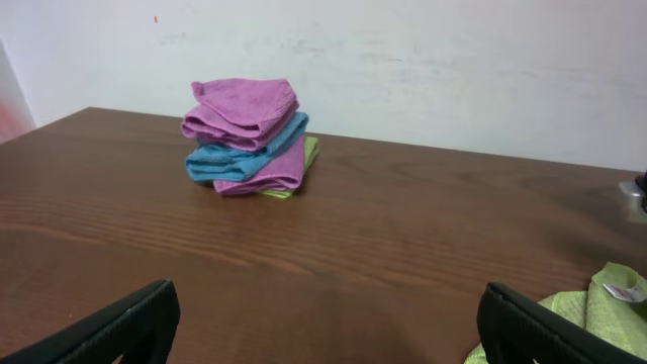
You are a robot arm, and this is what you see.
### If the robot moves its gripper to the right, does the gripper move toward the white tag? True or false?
True.

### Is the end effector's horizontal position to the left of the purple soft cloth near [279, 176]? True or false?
False.

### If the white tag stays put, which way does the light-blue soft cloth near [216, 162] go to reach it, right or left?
Right.

